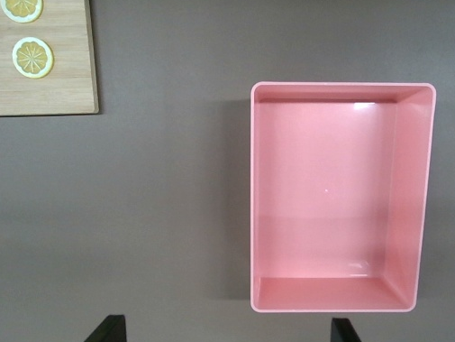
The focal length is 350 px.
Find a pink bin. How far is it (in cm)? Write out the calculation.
Position in the image: (341, 150)
Opposite edges: (252, 197), (426, 197)
Apparent size = 426 - 252 = 174 px
Physical size: about 25.8 cm
Distance from the camera = focal length * physical size / apparent size = 350 * 25.8 / 174 = 51.9 cm
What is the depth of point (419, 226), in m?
0.480
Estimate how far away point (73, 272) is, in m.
0.599
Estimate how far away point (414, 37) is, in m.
0.527
